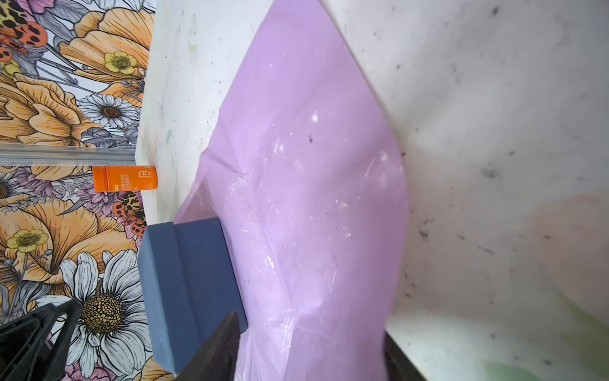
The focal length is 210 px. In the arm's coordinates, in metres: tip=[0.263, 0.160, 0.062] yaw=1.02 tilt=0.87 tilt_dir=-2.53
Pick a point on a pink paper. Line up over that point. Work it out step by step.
Pink paper: pixel (301, 180)
Where the gripper would land: (359, 281)
Error right in the picture ≈ -0.049 m
Error up in the picture ≈ 0.055 m
Picture right, in the arm's axes = (cos(yaw), sin(yaw)) = (cos(1.02), sin(1.02)) = (0.523, 0.852)
Picture up, in the arm's axes = (-sin(yaw), cos(yaw)) = (-0.852, 0.523)
Move = error right * picture right + error up * picture up = -0.049 * (0.523, 0.852) + 0.055 * (-0.852, 0.523) = (-0.072, -0.013) m
Target = tip + move = (0.263, 0.160) + (-0.072, -0.013) = (0.191, 0.147) m
Distance to move = sqrt((-0.072)^2 + (-0.013)^2) = 0.073 m
Lined up before moving (within 0.02 m)? 0.073 >= 0.02, so no
